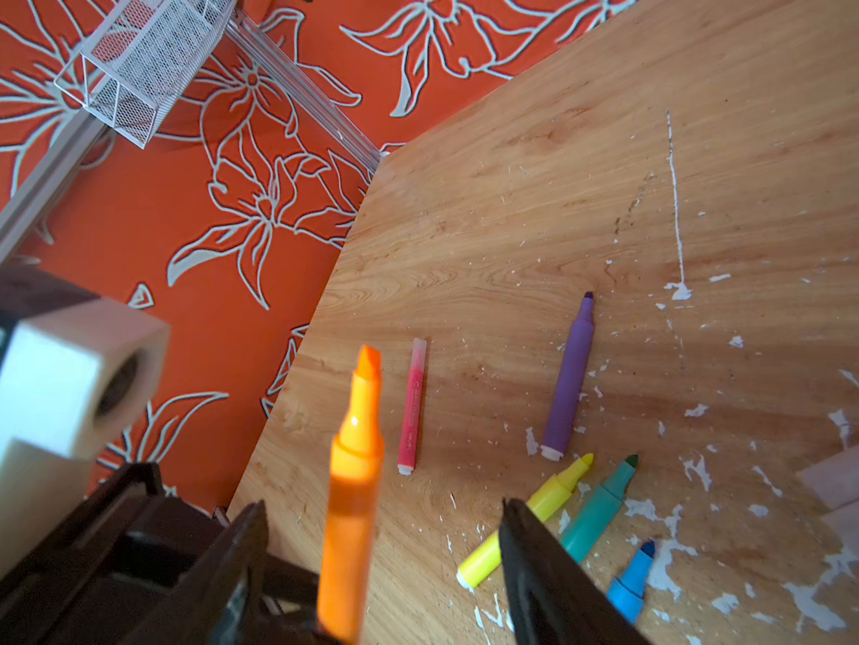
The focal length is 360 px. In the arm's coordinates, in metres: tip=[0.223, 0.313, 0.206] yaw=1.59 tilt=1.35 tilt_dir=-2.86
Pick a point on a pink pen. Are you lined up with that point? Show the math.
Pink pen: at (412, 407)
Going straight down, the gripper lands at: (660, 606)
Gap right in the picture: about -0.150 m
Gap up in the picture: about 0.164 m
Picture right, in the arm's axes = (cos(yaw), sin(yaw)) = (cos(1.59), sin(1.59)) = (-0.019, 1.000)
Picture up, in the arm's axes = (-sin(yaw), cos(yaw)) = (-1.000, -0.019)
Move = gap right * picture right + gap up * picture up = -0.150 * (-0.019, 1.000) + 0.164 * (-1.000, -0.019) = (-0.161, -0.153) m
Target = tip + move = (0.223, 0.313) + (-0.161, -0.153) = (0.062, 0.160) m
Distance to move = sqrt((-0.161)^2 + (-0.153)^2) = 0.222 m
Lined up (within 0.02 m)? 0.222 >= 0.02, so no
